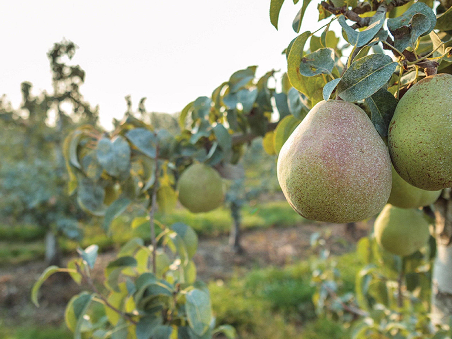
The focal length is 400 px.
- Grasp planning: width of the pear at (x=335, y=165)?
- 81 mm.
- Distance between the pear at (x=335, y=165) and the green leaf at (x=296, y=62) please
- 96 mm.
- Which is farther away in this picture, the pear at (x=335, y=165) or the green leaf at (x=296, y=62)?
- The green leaf.
